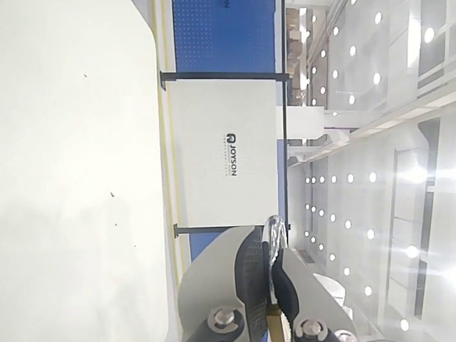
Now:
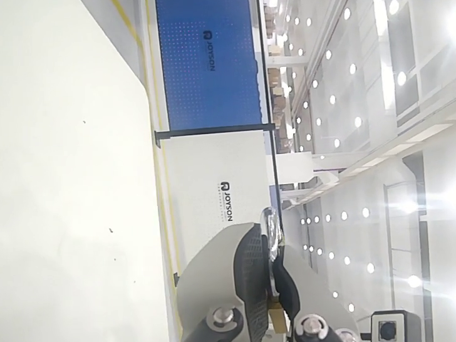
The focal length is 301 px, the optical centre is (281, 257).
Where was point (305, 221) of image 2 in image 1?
[310, 180]
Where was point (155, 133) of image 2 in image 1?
[161, 74]
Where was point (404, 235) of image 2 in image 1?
[408, 205]
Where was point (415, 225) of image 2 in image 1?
[421, 195]
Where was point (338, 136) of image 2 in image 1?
[354, 92]
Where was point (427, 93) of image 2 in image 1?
[454, 54]
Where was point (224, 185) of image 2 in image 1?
[230, 136]
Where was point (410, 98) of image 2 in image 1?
[435, 57]
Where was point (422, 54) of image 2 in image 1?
[454, 11]
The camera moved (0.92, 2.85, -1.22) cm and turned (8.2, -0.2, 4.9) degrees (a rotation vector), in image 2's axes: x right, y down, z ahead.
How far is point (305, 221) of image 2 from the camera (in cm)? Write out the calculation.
In image 1: (310, 180)
Lens distortion: small
With the camera's turn undone = (310, 180) rotated by (-8.2, 0.2, -4.9) degrees = (306, 222)
Parallax in x = 306 - 305 = 1 px, too small to triangulate
Estimated depth ≈ 774.4 cm
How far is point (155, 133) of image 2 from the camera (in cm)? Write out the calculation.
In image 1: (161, 74)
Lens distortion: too large to triangulate
Estimated depth ≈ 305.2 cm
